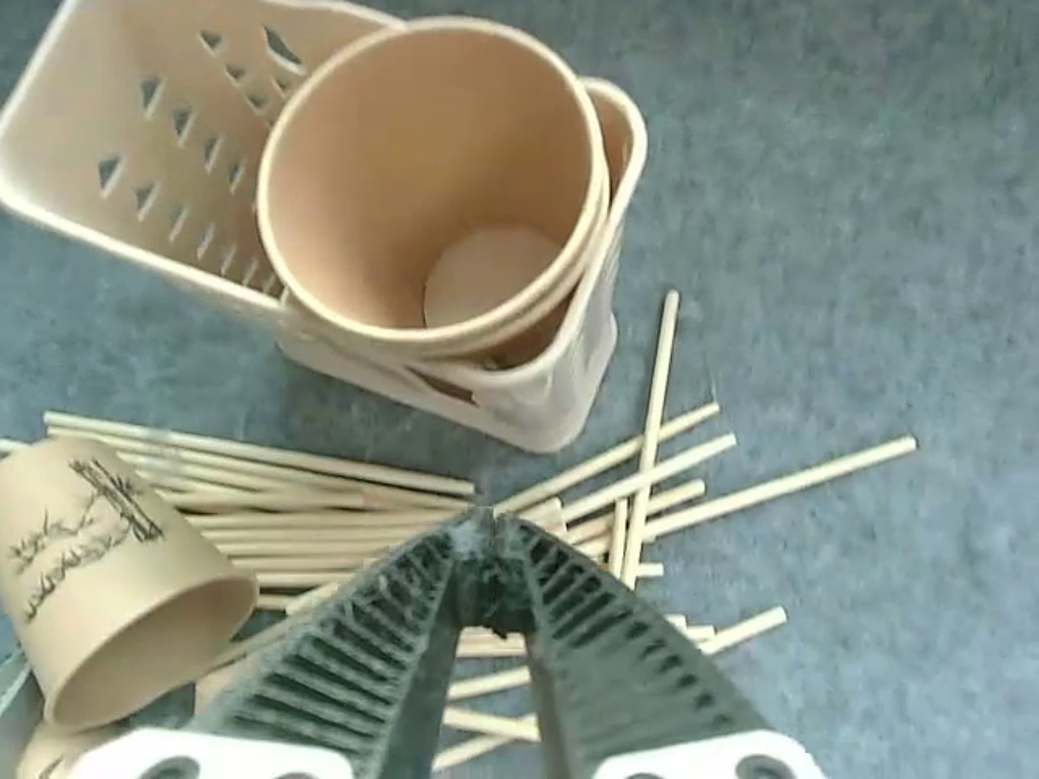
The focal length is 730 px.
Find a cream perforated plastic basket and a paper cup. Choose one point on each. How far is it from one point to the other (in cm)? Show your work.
Cream perforated plastic basket: at (142, 109), depth ≈ 20.9 cm
Paper cup: at (120, 601), depth ≈ 23.1 cm
Gap across the image ≈ 14.8 cm
Depth gap = 23.1 - 20.9 = 2.2 cm
Straight-line distance = √(gap across the image² + depth gap²) = √(14.8² + 2.2²) = 15.0 cm
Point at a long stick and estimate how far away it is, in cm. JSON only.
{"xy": [611, 458], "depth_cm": 29.5}
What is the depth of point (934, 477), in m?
0.292
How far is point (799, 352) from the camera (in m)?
0.306
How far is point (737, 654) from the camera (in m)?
0.286
